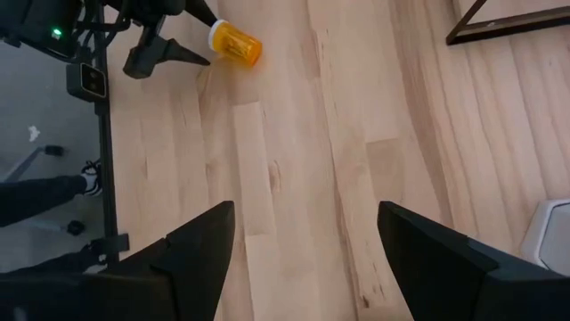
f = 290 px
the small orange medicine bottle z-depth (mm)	403
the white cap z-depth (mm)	402
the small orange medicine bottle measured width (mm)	38
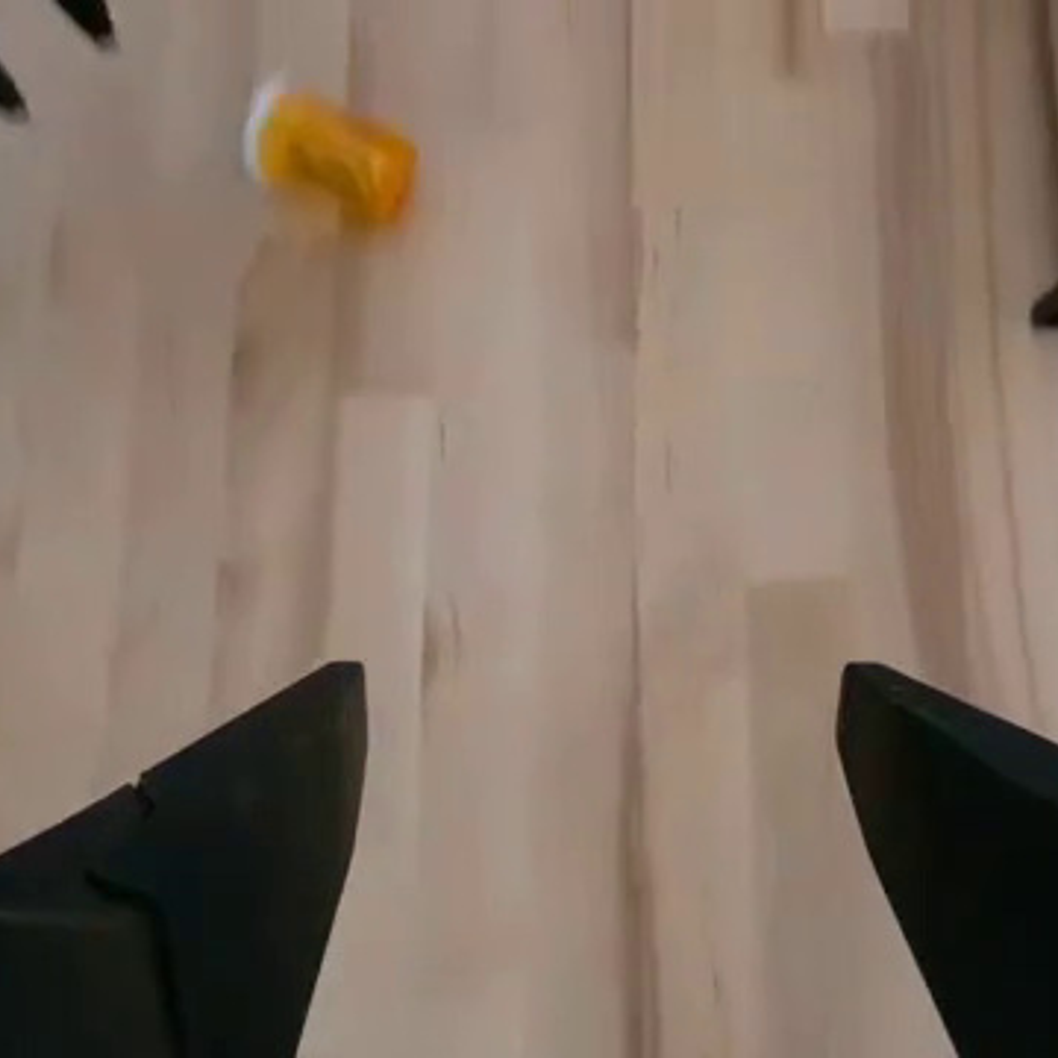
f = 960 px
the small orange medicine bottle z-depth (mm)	421
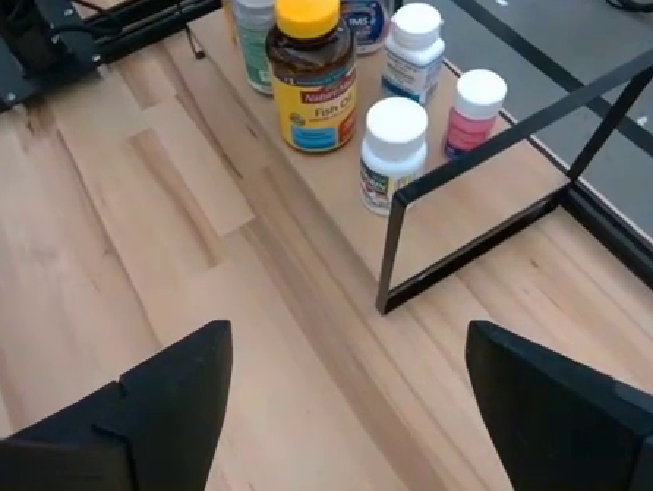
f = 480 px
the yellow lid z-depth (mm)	343
